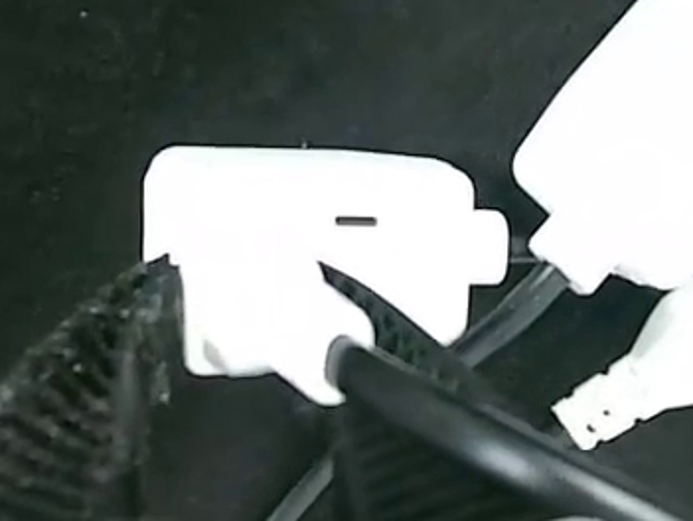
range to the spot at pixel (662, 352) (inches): 5.5
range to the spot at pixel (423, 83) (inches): 5.3
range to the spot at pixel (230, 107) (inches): 5.2
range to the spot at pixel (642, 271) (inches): 5.0
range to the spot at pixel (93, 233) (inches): 5.3
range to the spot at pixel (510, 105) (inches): 5.4
